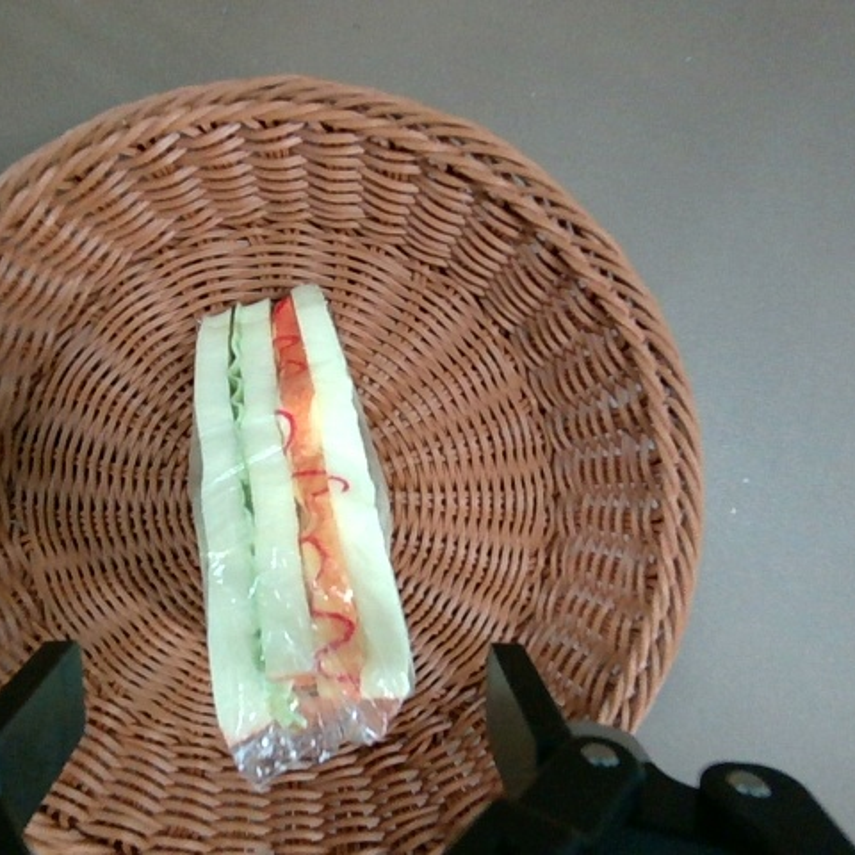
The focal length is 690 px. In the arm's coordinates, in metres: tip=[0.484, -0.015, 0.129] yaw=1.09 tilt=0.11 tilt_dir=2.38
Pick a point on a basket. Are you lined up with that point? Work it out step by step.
Basket: at (18, 503)
Where the gripper would land: (290, 651)
Offset right in the image ≈ -0.113 m
Offset up in the image ≈ 0.021 m
Image right, in the arm's axes = (cos(yaw), sin(yaw)) = (cos(1.09), sin(1.09)) = (0.462, 0.887)
Image up, in the arm's axes = (-sin(yaw), cos(yaw)) = (-0.887, 0.462)
Move = offset right · image right + offset up · image up = -0.113 · (0.462, 0.887) + 0.021 · (-0.887, 0.462) = (-0.071, -0.091) m
Target = tip + move = (0.484, -0.015) + (-0.071, -0.091) = (0.413, -0.106) m
Length of the move = √((-0.071)² + (-0.091)²) = 0.115 m
Lined up (within 0.02 m)? 0.115 ≥ 0.02, so no
